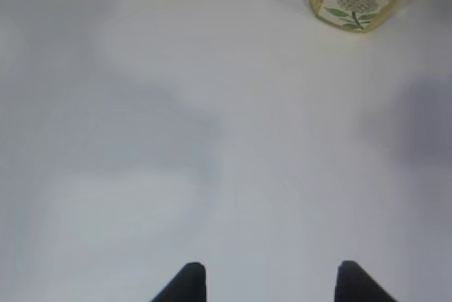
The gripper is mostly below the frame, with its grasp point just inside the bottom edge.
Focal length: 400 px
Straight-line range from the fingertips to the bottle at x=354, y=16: 24.2 cm.
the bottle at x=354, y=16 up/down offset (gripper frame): 8.0 cm up.
